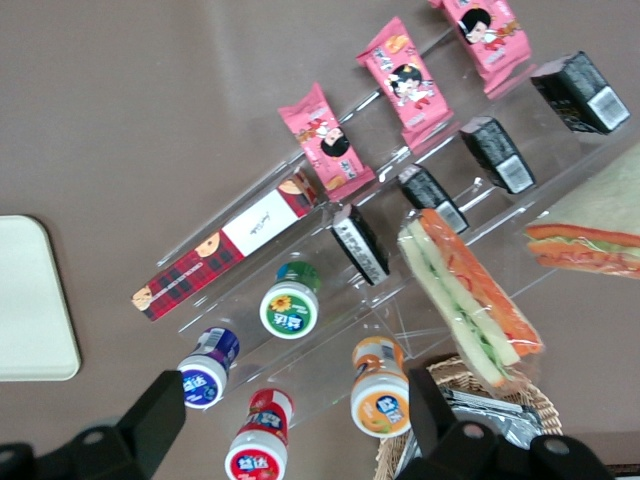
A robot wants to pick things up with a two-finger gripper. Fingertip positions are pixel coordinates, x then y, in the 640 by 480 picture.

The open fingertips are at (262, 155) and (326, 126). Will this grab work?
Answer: No

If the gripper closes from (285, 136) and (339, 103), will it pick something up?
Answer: Yes

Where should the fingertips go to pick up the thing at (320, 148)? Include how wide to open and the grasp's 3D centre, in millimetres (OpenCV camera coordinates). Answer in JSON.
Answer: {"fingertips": [[287, 139], [347, 117]], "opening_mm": 75, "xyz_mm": [-8, -131, 449]}

